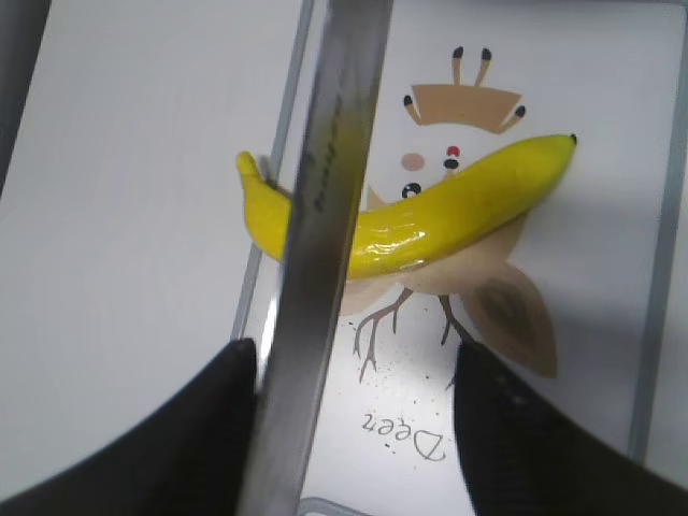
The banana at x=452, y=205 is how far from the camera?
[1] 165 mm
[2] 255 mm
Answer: 2
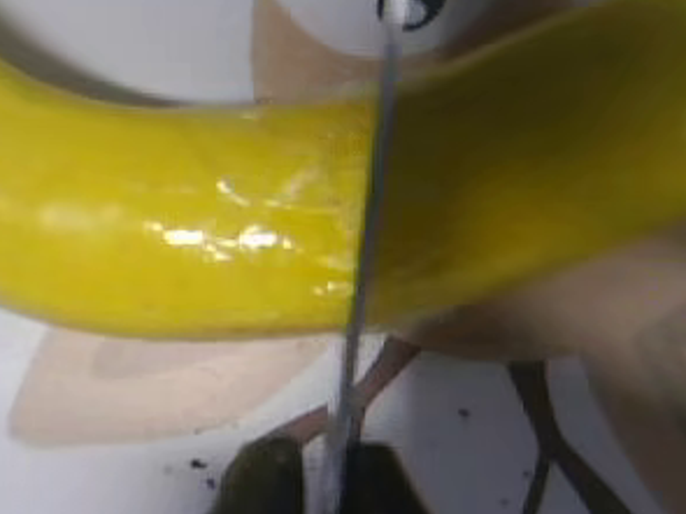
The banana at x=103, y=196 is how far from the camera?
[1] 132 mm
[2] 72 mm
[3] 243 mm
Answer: 1
